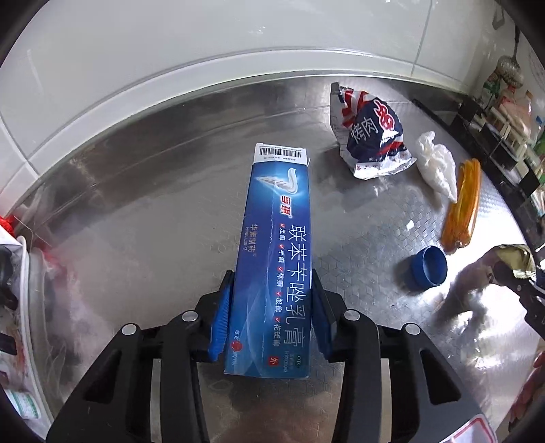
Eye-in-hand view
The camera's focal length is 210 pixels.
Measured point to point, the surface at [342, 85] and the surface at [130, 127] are 256 millimeters apart.
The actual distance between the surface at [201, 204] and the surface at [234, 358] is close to 115 millimeters.
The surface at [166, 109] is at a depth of 159 millimeters.
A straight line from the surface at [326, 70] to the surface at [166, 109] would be 193 millimeters long.
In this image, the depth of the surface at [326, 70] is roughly 203 millimeters.
